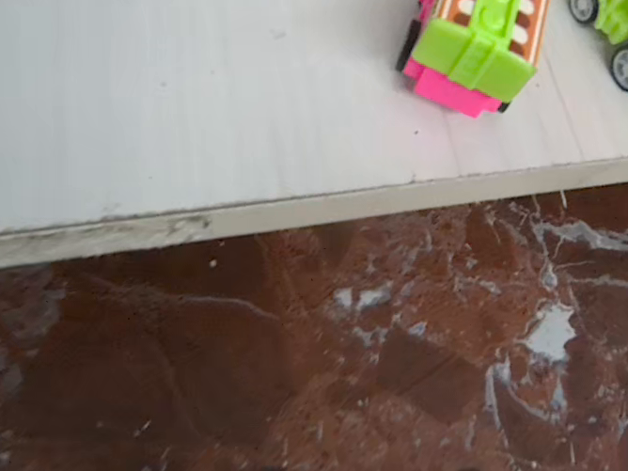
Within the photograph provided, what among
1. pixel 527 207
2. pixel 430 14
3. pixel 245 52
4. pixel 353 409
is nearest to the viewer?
pixel 430 14

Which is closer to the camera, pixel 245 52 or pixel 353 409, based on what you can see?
pixel 245 52

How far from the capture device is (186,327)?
19.9 centimetres

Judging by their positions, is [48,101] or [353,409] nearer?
[48,101]

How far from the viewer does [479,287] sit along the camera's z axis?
21.5 cm

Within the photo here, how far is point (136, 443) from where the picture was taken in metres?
0.19

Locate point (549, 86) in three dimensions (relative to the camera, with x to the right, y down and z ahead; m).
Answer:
(0.065, -0.038, 0.166)

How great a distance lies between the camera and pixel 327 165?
5.87 inches

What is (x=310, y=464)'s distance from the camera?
0.19 meters

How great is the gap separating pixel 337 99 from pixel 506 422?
111mm

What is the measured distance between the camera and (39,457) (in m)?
0.18

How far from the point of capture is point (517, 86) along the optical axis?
5.27 inches

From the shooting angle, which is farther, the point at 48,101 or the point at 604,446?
the point at 604,446

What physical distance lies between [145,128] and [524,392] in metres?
0.14

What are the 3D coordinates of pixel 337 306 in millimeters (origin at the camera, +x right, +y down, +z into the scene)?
(8, 20, 206)

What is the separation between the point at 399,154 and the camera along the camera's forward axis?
0.499 ft

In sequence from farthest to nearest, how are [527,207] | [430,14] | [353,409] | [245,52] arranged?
[527,207], [353,409], [245,52], [430,14]

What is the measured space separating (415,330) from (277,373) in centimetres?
4.5

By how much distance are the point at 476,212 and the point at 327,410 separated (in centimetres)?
8.2

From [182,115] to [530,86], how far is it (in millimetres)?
92

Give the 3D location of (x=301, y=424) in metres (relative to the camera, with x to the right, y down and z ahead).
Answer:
(-0.002, 0.050, 0.193)

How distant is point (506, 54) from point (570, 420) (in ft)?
0.41

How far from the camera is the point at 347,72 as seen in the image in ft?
0.52
